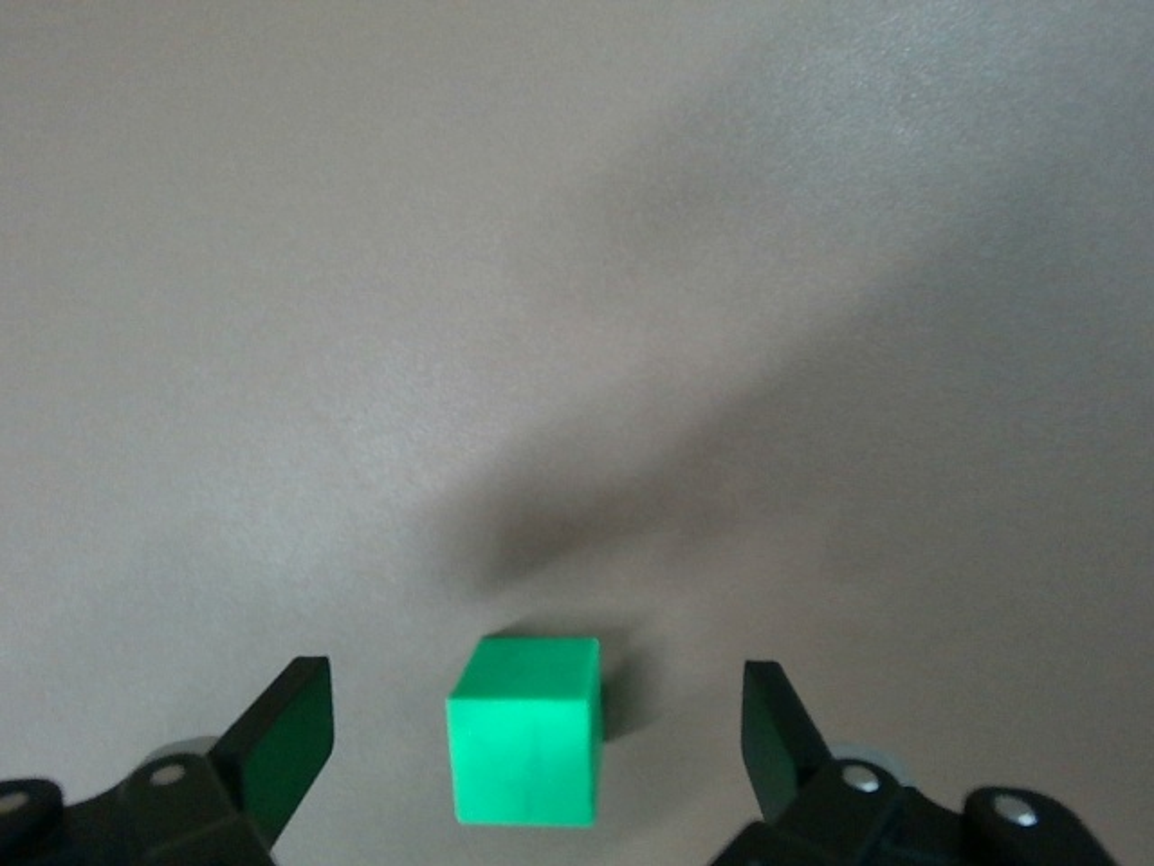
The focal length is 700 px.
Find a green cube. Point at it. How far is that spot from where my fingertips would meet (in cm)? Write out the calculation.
Where the fingertips would meet: pixel (538, 705), depth ≈ 16.4 cm
Green cube: pixel (523, 708), depth ≈ 17.9 cm
Ahead = object depth - fingertip depth = 17.9 - 16.4 = 1.5 cm
Right of the fingertips ≈ -0.5 cm
Down from the fingertips ≈ 0.6 cm
Total distance = sqrt(ahead^2 + right^2 + down^2) = sqrt(1.5^2 + (-0.5)^2 + 0.6^2) = 1.7 cm
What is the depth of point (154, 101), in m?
0.20
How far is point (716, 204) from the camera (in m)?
0.19
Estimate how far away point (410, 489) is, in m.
0.21
